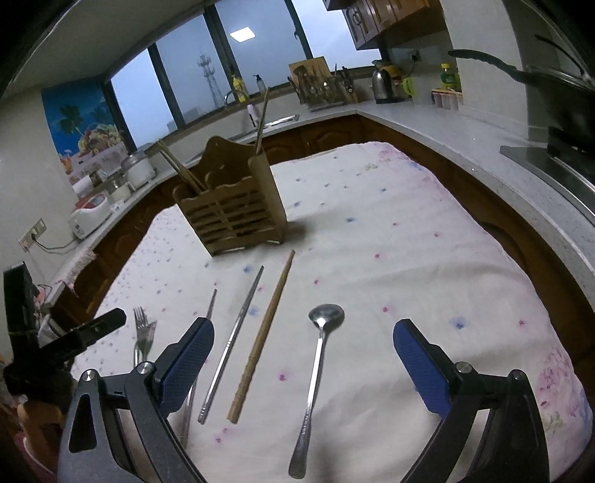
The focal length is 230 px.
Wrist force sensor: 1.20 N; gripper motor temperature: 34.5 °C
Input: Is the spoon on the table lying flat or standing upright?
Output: The spoon is lying flat on the tablecloth.
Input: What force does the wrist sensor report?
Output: 1.20 N
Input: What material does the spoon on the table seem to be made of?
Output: Metal
Input: At what distance from the camera does the wooden chopstick located at 266,327 appear?
Output: approximately 226 millimeters
Input: Depth to the spot at 171,100, please.
Output: approximately 1459 millimeters
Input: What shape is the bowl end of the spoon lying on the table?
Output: Rounded oval
Input: Distance from camera to the spot at 189,237 minus distance to the metal spoon located at 316,372: what is it?
Output: approximately 281 millimeters
Input: From the camera's point of view, is the spot located at 383,86 or the spot located at 232,206 farther away?
Output: the spot located at 383,86
